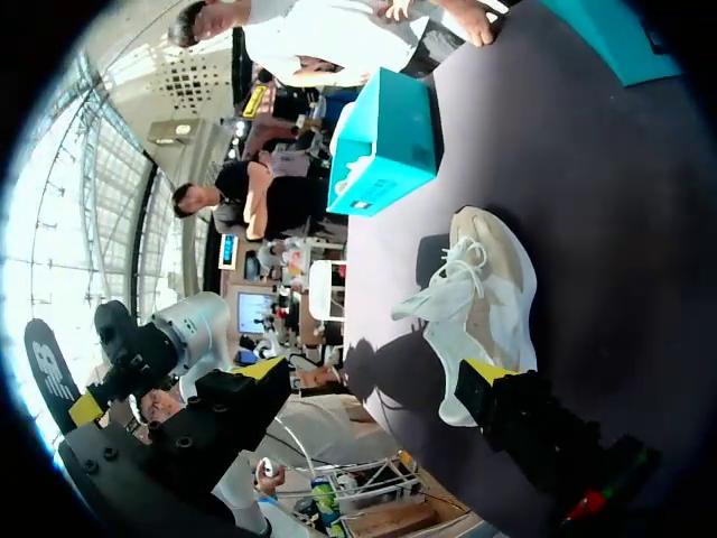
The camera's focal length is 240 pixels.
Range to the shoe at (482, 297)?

From the look of it, the shoe at (482, 297) is 22.3cm from the camera.

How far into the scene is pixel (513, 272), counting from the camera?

The z-distance from the camera to pixel (513, 272) is 23.8cm.

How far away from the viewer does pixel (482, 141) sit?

From the viewpoint of this photo, pixel (482, 141) is 32.3cm away.

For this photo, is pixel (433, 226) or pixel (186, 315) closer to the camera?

For pixel (433, 226) versus pixel (186, 315), closer to the camera is pixel (186, 315).

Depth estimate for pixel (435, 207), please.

The camera is separated from pixel (435, 207) by 44.8cm.

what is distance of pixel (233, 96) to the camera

Pixel (233, 96) is at a depth of 402.8cm.

